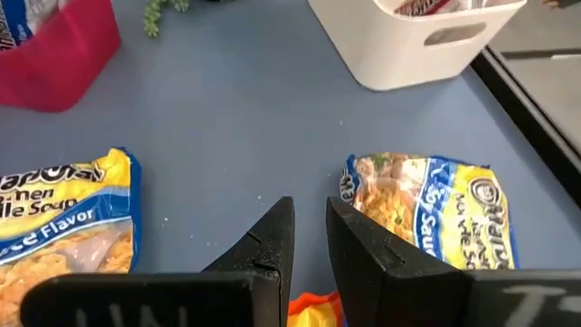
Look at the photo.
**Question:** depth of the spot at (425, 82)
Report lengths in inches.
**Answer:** Approximately 11.8 in.

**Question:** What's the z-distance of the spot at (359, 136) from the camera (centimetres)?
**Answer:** It's roughly 25.9 cm from the lens.

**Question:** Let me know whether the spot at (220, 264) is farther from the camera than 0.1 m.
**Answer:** no

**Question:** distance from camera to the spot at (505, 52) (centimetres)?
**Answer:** Somewhere near 162.4 cm.

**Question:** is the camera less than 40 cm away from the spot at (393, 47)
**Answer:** yes

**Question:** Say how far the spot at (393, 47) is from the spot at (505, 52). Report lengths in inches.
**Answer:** I'd say 72.4 in.

